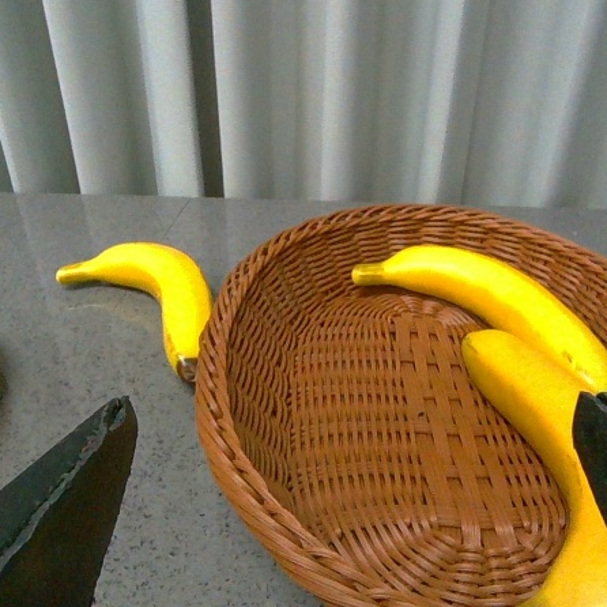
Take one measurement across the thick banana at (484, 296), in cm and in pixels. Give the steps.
True span ~ 15.8 cm
Opposite edges: (391, 256), (606, 350)
Apparent span = sqrt((606 - 391)**2 + (350 - 256)**2) = 235 px
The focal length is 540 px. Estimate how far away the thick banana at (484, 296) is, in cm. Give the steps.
Distance = focal length * true span / apparent span = 540 * 15.8 / 235 = 36.3 cm
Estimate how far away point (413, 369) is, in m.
0.344
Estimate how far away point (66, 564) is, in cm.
6.7
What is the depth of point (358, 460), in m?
0.281
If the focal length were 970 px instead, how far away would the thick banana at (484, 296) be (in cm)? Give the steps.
Distance = focal length * true span / apparent span = 970 * 15.8 / 235 = 65.2 cm
